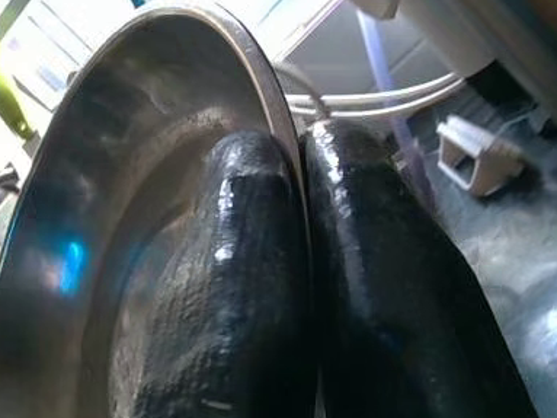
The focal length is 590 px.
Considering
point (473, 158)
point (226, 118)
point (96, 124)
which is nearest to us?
point (226, 118)

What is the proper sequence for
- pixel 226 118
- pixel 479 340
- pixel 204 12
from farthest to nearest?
pixel 226 118, pixel 204 12, pixel 479 340

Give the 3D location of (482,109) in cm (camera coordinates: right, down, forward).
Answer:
(14.7, -7.2, 41.9)

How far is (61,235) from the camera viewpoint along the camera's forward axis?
8.80 inches

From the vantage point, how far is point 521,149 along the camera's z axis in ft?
1.114

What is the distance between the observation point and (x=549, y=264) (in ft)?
0.848

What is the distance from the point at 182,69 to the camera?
0.170 m

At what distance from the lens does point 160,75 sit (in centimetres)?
17.8

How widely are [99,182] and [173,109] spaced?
49 mm

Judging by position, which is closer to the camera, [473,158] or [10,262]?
[10,262]

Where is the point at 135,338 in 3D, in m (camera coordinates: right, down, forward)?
(-0.049, 0.044, 0.203)

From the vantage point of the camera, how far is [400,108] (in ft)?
1.484

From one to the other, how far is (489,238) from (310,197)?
25.6 centimetres

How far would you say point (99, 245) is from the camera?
0.729ft

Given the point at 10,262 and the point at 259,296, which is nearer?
the point at 259,296

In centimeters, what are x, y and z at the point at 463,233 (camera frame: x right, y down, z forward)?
(10.7, 1.4, 34.3)

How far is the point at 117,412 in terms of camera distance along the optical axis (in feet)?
0.665

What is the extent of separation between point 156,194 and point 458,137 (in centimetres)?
23.5

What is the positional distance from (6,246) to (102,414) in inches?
2.88

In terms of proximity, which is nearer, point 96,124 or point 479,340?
point 479,340

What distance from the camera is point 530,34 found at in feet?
0.846

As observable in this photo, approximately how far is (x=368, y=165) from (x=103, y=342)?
0.551ft

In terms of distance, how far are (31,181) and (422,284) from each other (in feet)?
0.623
